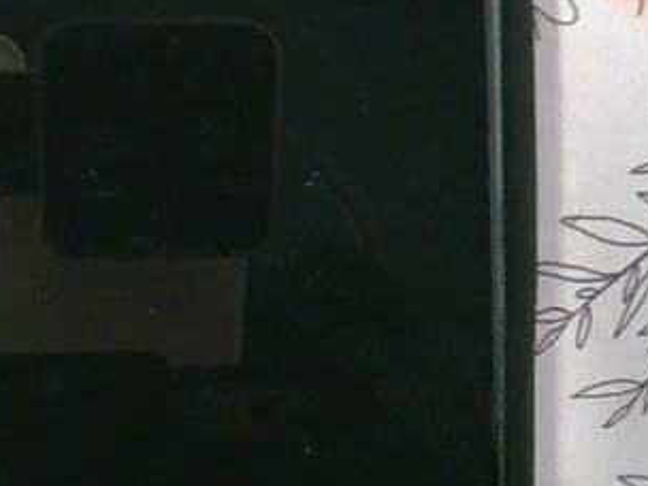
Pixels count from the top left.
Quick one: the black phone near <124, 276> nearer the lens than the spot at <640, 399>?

yes

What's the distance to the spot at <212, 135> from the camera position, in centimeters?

It's roughly 8.9 cm from the lens.

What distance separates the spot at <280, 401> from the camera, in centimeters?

Somewhere near 9.3 cm.

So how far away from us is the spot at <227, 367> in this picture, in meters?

Looks like 0.091 m.

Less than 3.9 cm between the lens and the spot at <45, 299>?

no

